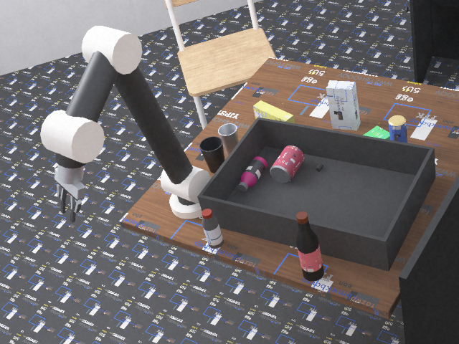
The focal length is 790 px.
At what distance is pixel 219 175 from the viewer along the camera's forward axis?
2.47 meters

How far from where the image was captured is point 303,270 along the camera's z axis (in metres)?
2.20

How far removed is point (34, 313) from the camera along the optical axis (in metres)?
3.42

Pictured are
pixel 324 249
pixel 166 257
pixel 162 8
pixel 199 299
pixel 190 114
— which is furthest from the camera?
pixel 162 8

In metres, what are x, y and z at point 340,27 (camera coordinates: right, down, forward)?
(0.648, -0.845, 4.634)

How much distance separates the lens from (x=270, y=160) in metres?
2.64

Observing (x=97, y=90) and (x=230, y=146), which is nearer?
(x=97, y=90)

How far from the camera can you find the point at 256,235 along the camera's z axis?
2.38 metres

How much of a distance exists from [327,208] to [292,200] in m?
0.12

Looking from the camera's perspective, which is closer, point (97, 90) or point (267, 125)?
point (97, 90)

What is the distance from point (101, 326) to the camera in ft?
10.77

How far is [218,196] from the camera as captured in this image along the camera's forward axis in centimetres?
248.8

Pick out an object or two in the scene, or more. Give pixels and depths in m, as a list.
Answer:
- can (287, 164): 2.501 m
- cup (212, 153): 2.578 m

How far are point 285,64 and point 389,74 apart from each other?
1.30m

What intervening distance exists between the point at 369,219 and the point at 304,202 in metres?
0.22

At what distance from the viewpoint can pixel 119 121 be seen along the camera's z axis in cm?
437.4

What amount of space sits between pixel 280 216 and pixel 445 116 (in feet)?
2.45

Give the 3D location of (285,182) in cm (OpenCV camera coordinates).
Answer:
(17.9, 3.3, 252.5)
